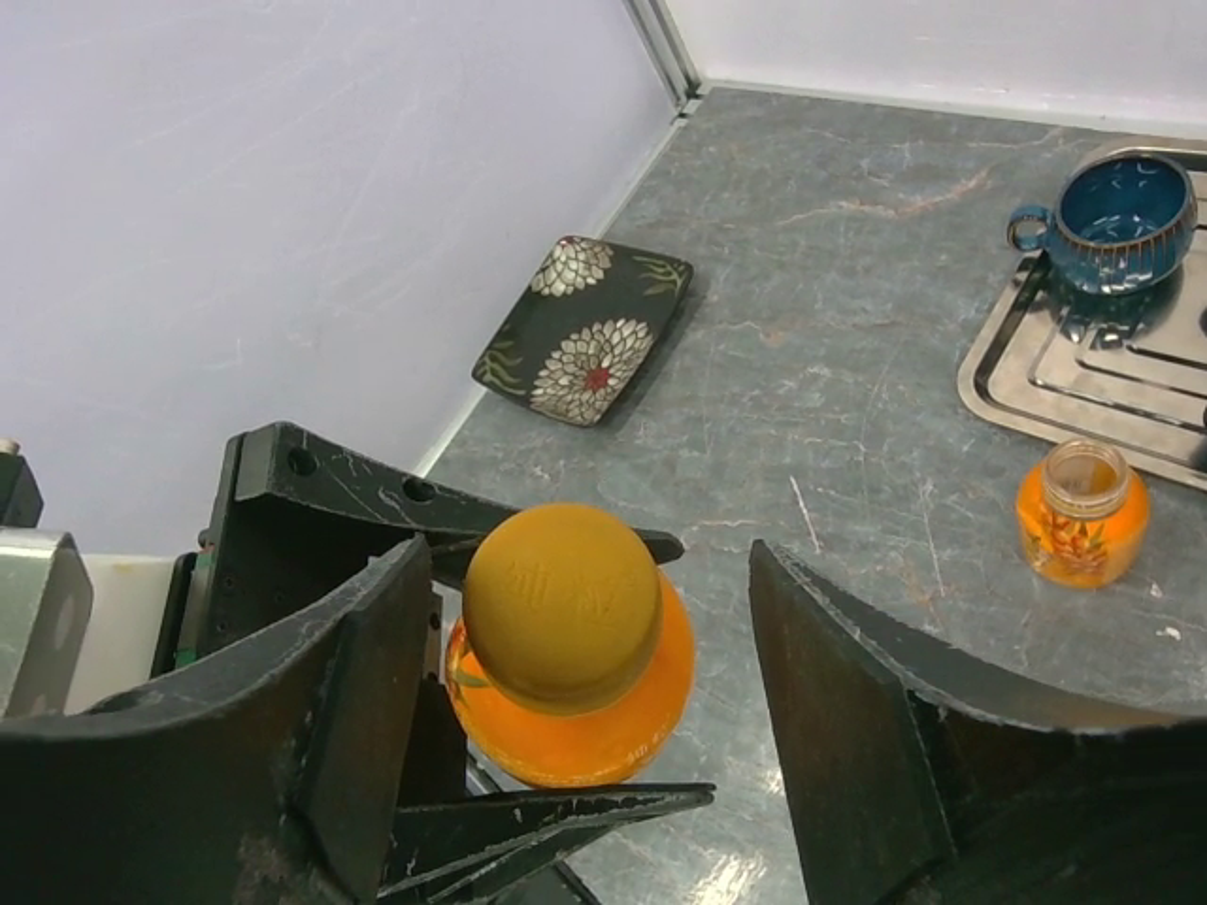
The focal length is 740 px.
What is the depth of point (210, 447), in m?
0.679
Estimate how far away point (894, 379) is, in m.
0.571
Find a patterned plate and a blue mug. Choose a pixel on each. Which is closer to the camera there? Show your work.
Patterned plate: at (596, 306), depth ≈ 75.1 cm
Blue mug: at (1104, 244), depth ≈ 47.4 cm
Compare the depths: 47.4 < 75.1
Closer: blue mug
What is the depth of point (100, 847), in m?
0.055
